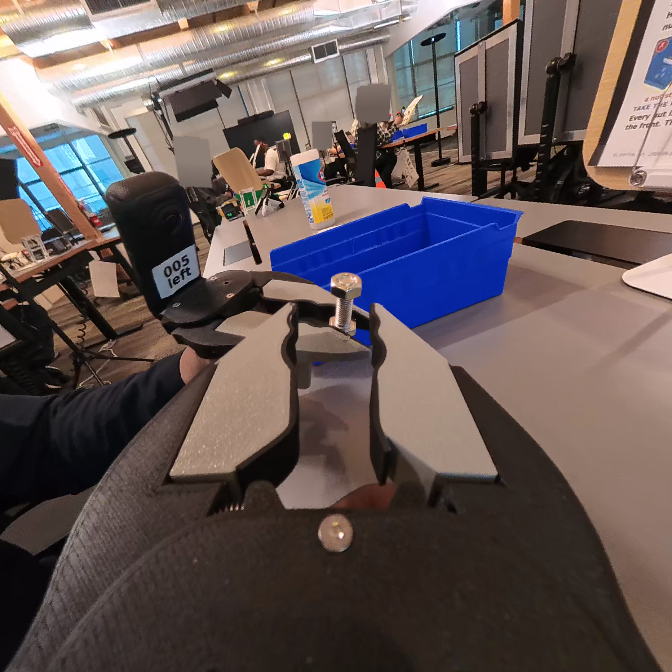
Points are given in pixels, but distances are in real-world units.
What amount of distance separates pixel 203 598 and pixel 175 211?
211mm

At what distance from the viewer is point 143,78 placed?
4651 millimetres

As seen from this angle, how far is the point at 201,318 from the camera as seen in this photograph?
19.8 centimetres

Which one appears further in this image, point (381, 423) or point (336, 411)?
point (336, 411)

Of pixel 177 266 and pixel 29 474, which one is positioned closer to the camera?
pixel 177 266

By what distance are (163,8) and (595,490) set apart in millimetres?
5089

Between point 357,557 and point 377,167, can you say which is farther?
point 377,167

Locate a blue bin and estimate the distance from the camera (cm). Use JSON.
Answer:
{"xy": [419, 257], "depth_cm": 30.9}

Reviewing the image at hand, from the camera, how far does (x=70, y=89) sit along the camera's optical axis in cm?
429.5

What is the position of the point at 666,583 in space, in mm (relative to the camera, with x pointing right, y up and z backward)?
(164, -123, -146)

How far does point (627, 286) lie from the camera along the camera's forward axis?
12.99 inches

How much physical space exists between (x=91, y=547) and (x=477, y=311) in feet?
1.274

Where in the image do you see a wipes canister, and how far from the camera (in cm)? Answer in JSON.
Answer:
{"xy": [313, 189], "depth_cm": 86.2}

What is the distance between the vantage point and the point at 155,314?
0.230 meters

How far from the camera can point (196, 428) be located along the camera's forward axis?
72 millimetres

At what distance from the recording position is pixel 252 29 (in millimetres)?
4373

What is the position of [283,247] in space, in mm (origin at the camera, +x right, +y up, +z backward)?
(-85, 144, -470)

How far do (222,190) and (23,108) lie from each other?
3.906m

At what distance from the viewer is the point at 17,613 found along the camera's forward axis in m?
0.237
